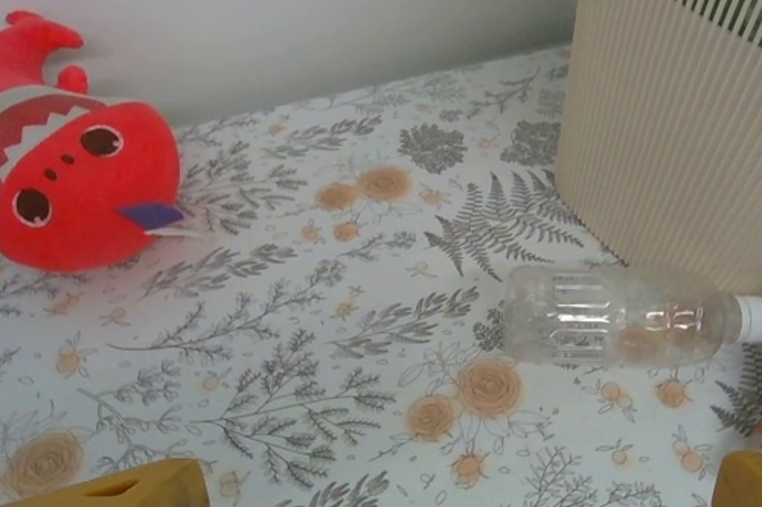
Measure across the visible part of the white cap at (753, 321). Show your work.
Actual size ≈ 2.9 cm
Opposite edges: (753, 295), (754, 341)
Size in pixels = sqrt((754 - 753)^2 + (341 - 295)^2) = 46 px
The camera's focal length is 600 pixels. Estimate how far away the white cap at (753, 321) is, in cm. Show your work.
Depth = focal length * actual size / size in pixels = 600 * 2.9 / 46 = 37.8 cm
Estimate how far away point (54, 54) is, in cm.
47.6
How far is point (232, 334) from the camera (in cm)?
39.7
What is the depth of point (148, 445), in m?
0.349
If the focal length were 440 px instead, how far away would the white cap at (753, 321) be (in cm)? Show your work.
Depth = focal length * actual size / size in pixels = 440 * 2.9 / 46 = 27.7 cm
